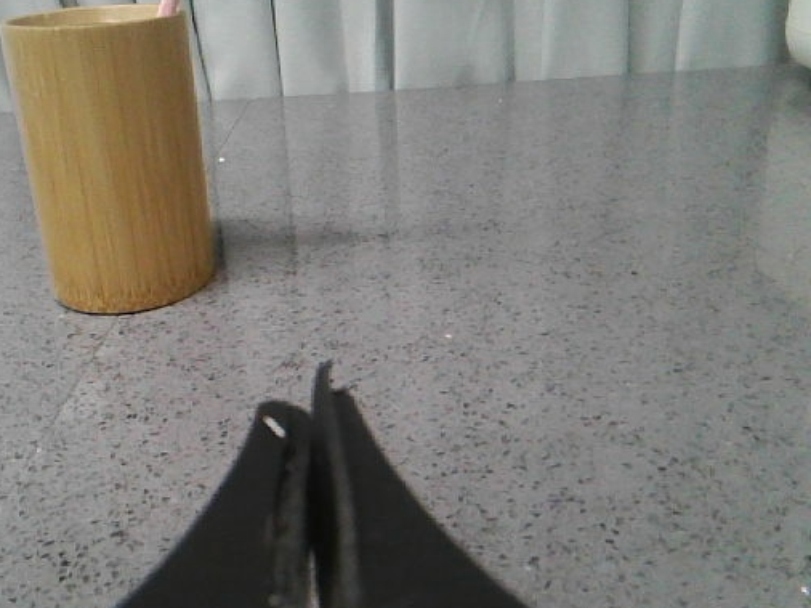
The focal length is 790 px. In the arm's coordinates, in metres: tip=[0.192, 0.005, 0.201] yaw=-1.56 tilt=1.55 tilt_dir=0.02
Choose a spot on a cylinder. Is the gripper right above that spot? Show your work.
Cylinder: at (112, 161)
Going straight down, the gripper lands: below the picture
Offset right in the picture ~ -0.085 m
Offset up in the picture ~ 0.230 m
Picture right, in the arm's axes = (cos(yaw), sin(yaw)) = (cos(-1.56), sin(-1.56)) = (0.011, -1.000)
Picture up, in the arm's axes = (-sin(yaw), cos(yaw)) = (1.000, 0.011)
Move = offset right * picture right + offset up * picture up = -0.085 * (0.011, -1.000) + 0.230 * (1.000, 0.011) = (0.229, 0.088) m
Goal = tip + move = (0.192, 0.005) + (0.229, 0.088) = (0.421, 0.093) m
Distance to move = sqrt(0.229**2 + 0.088**2) = 0.245 m
Lined up (within 0.02 m)? 0.245 >= 0.02, so no
